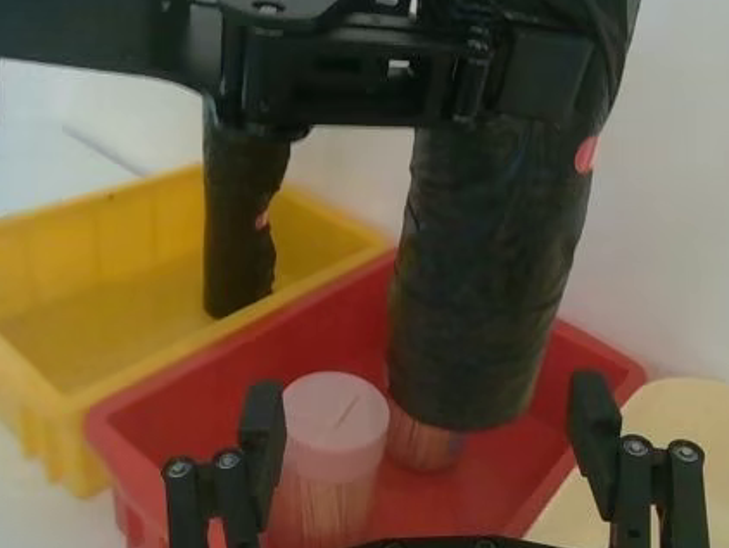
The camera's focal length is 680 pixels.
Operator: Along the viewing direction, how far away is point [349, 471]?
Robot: 28.9 cm
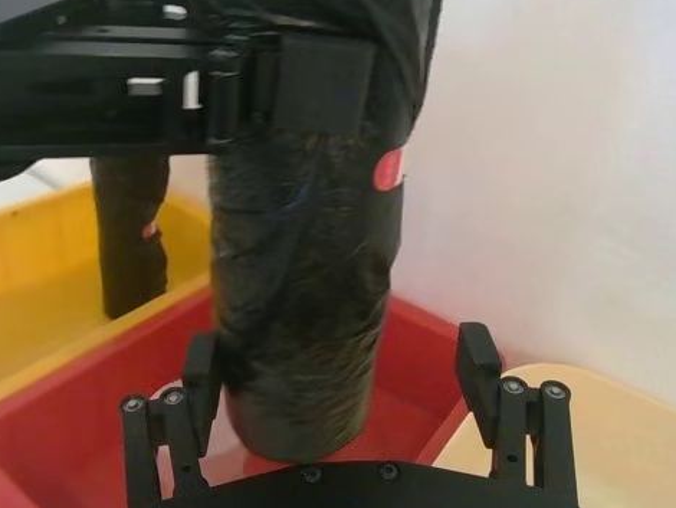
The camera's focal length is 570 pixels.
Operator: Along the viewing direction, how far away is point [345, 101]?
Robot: 11.1 cm
